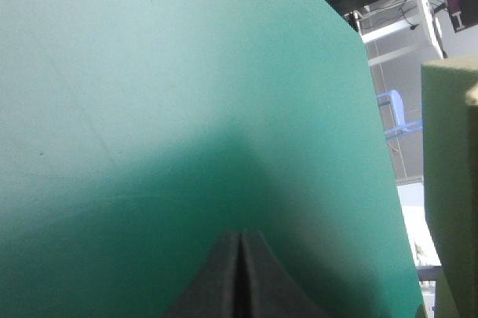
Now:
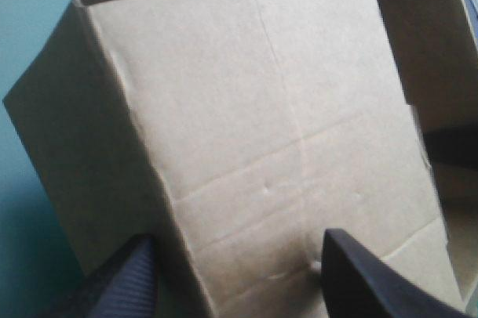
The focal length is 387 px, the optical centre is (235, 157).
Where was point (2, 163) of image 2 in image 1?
[171, 131]
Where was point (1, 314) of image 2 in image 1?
[174, 281]
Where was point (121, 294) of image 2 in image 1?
on the gripper
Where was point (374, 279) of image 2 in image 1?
on the gripper
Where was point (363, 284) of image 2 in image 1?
on the gripper
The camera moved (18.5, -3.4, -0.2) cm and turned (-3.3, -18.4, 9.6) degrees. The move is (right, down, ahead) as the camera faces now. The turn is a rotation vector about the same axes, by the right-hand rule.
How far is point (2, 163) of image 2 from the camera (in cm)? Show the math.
Match in image 1: (171, 131)
Lens distortion: small
Without the rotation = (171, 131) rotated by (3.3, 18.4, -9.6) degrees = (290, 109)
Disparity in x = 290 - 2 = 288 px
Pixels from centre = 290 - 235 = 55 px
Depth = (focal length · move right - pixels from centre · move ahead) / disparity = (387 · 18.5 - 55 · (-0.2)) / 288 = (7159.5 - (-11)) / 288 = 7170.5 / 288 = 24.9 cm
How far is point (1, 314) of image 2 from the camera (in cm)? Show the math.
Match in image 1: (174, 281)
Lens distortion: small
Without the rotation = (174, 281) rotated by (3.3, 18.4, -9.6) degrees = (318, 256)
Disparity in x = 318 - 1 = 317 px
Pixels from centre = 318 - 235 = 83 px
Depth = (focal length · move right - pixels from centre · move ahead) / disparity = (387 · 18.5 - 83 · (-0.2)) / 317 = (7159.5 - (-16.6)) / 317 = 7176.1 / 317 = 22.6 cm
